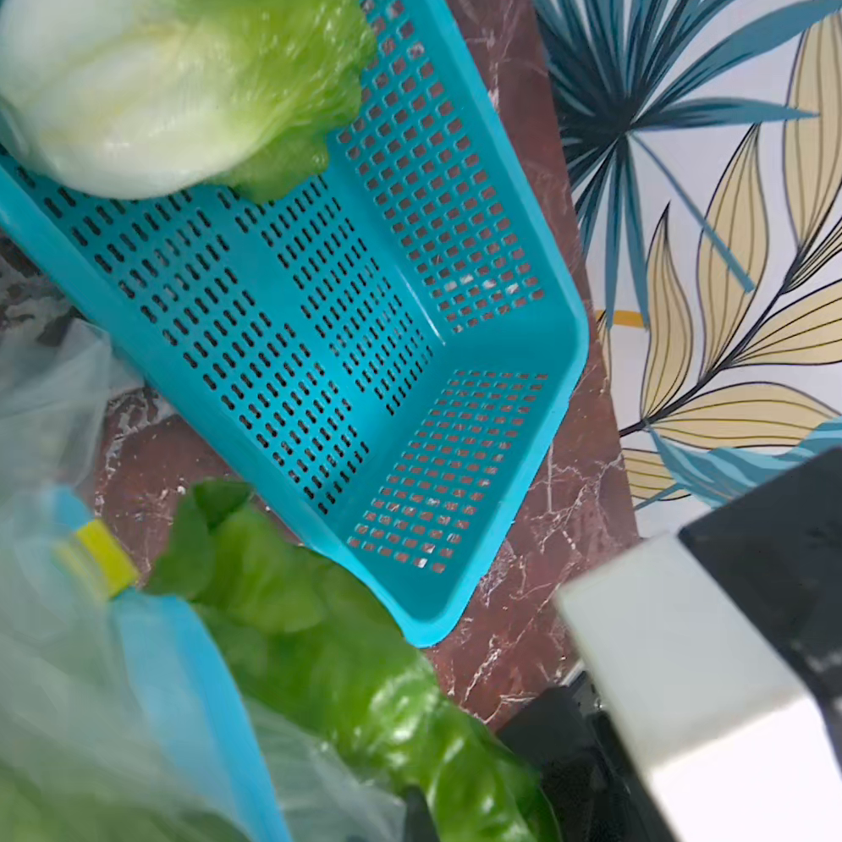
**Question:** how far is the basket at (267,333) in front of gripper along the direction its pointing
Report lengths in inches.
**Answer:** 11.7 inches

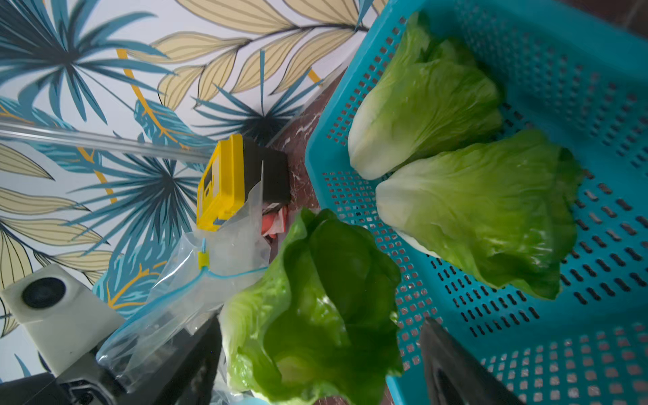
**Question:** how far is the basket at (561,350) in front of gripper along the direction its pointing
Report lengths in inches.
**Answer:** 2.1 inches

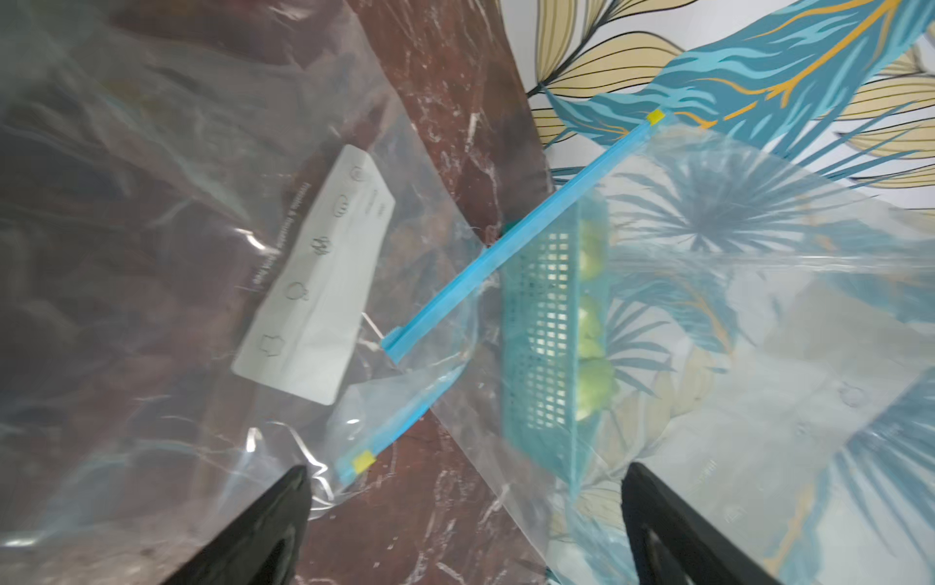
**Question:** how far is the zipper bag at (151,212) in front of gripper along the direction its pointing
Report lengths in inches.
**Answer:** 2.7 inches

